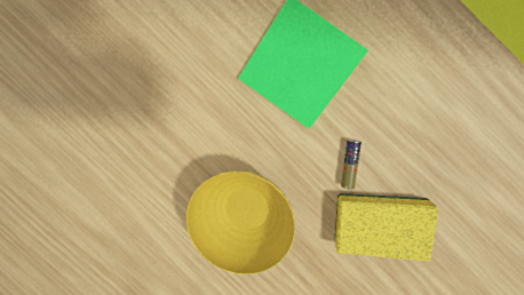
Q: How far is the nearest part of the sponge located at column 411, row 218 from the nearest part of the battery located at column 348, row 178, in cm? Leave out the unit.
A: 0.8
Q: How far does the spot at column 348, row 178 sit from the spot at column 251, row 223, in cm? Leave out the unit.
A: 12.3
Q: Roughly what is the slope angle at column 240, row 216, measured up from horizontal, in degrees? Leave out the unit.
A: 0
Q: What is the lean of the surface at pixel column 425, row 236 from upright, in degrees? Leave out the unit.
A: 90
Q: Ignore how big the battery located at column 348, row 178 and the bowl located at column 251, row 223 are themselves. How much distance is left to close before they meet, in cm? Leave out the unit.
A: 6.0
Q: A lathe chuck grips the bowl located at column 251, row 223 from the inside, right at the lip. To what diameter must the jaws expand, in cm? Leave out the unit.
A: 11.3
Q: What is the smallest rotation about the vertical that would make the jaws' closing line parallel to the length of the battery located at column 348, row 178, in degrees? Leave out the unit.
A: 87
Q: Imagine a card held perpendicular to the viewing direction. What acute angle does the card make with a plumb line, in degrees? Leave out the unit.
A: 77
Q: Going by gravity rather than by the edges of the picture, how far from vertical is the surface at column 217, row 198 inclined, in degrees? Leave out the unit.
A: 48
